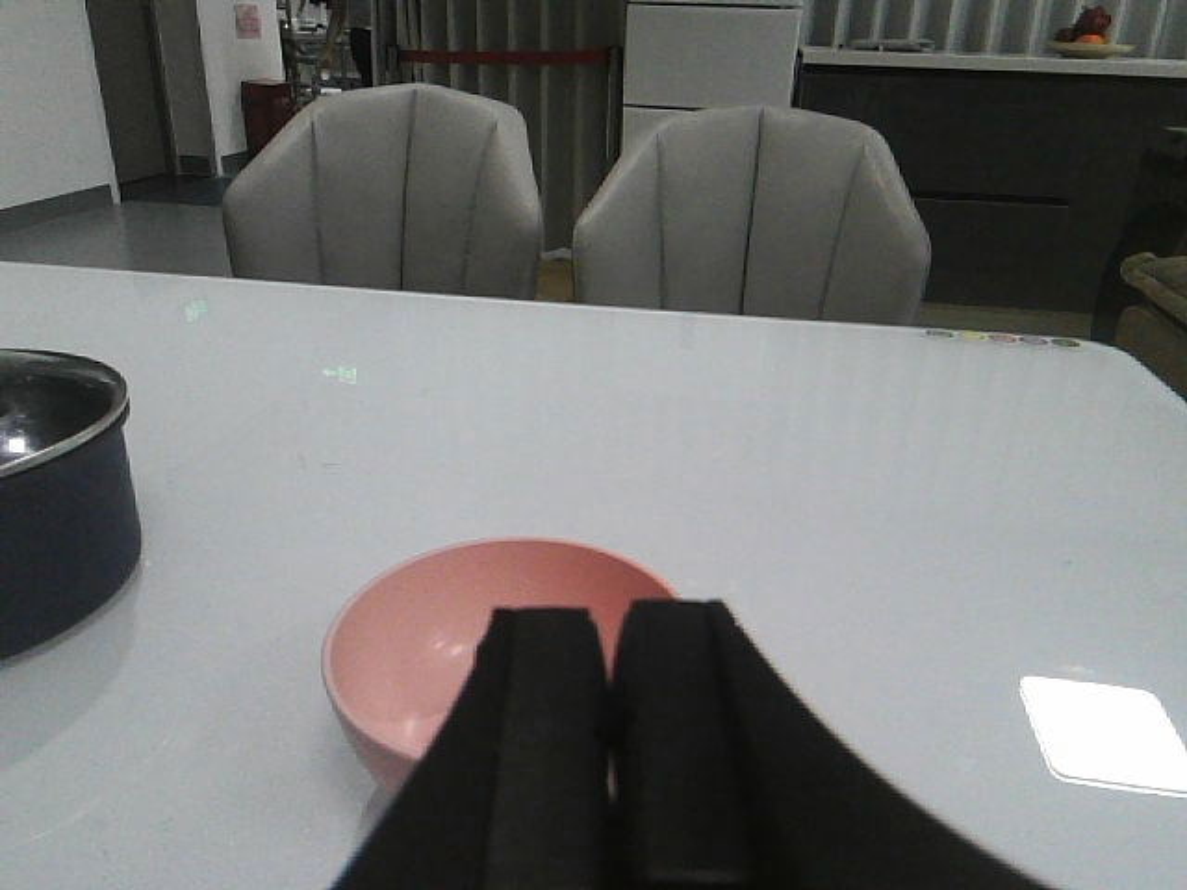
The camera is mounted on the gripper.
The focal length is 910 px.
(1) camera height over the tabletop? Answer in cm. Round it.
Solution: The camera is at 26 cm.
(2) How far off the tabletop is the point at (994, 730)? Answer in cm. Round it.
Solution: It's 0 cm up.
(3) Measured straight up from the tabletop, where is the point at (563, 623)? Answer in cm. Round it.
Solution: It's 19 cm up.
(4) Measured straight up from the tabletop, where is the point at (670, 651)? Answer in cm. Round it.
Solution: Its height is 19 cm.
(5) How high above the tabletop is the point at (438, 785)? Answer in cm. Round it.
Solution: It's 20 cm up.
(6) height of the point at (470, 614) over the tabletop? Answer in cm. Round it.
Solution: Its height is 3 cm.
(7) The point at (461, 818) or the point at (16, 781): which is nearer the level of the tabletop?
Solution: It's the point at (16, 781).
